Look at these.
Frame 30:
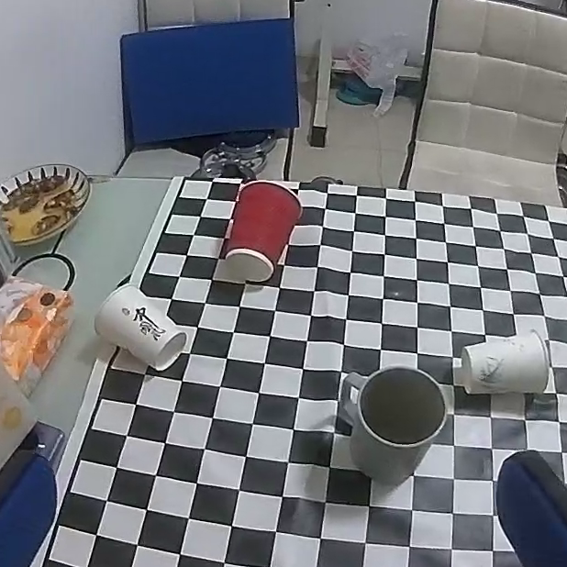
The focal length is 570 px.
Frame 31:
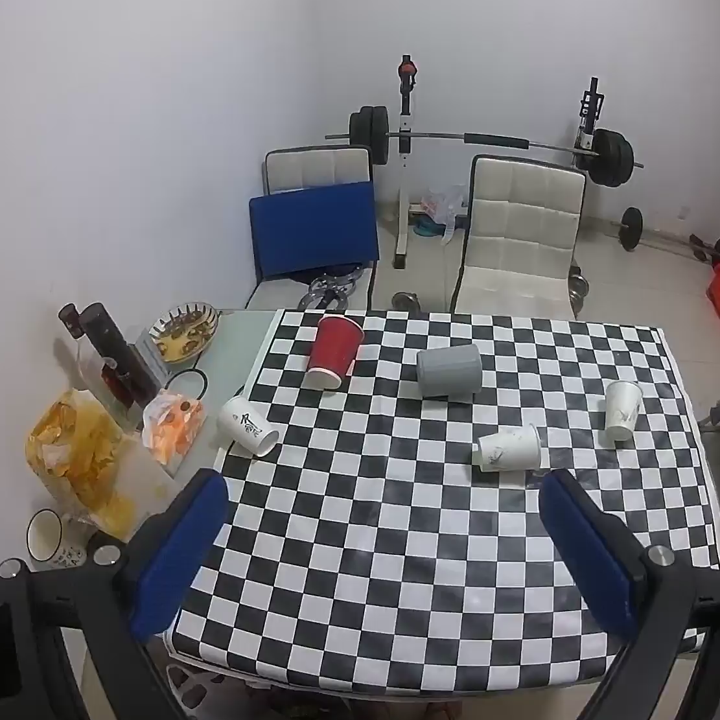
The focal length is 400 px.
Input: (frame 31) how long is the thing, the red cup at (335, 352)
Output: 138 mm
